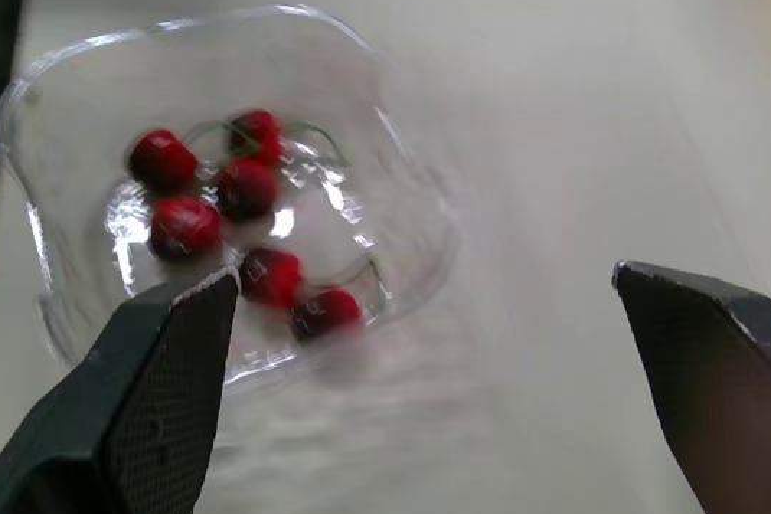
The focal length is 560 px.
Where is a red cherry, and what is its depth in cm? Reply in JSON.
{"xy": [162, 161], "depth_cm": 27.6}
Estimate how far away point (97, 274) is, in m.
0.27
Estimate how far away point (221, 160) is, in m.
0.30
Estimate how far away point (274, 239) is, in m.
0.28
